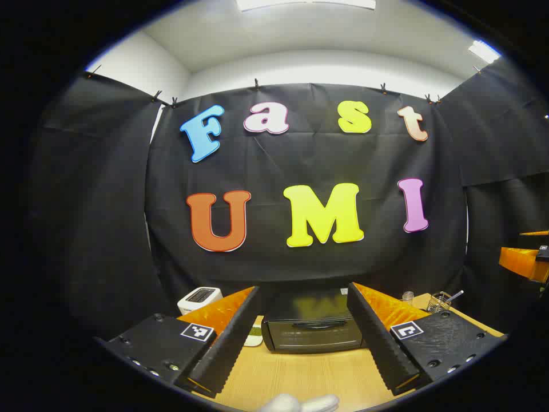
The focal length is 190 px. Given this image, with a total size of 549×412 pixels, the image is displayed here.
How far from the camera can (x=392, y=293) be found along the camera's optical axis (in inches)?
24.63

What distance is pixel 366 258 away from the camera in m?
0.668

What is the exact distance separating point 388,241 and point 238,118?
98.7 cm

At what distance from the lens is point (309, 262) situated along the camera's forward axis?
0.698 metres

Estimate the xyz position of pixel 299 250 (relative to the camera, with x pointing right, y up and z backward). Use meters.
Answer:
(0.100, -0.205, -0.717)

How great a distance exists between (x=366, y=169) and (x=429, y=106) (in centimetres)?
76.6

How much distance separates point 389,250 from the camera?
659 mm

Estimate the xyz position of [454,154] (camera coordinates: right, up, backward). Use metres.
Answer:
(0.959, 0.344, -0.586)

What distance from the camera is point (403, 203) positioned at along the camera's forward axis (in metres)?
0.682

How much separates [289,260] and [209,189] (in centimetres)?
49.4

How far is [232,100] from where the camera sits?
33.59 inches

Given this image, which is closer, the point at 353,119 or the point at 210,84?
the point at 353,119

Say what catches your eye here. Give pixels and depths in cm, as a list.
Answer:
- closed oven (313,329): 34.7 cm

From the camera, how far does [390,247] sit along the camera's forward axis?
66.0cm

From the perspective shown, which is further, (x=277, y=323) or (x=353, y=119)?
(x=353, y=119)

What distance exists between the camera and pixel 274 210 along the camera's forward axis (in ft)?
2.494

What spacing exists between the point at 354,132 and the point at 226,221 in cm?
76.5

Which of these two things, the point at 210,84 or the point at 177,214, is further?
the point at 210,84
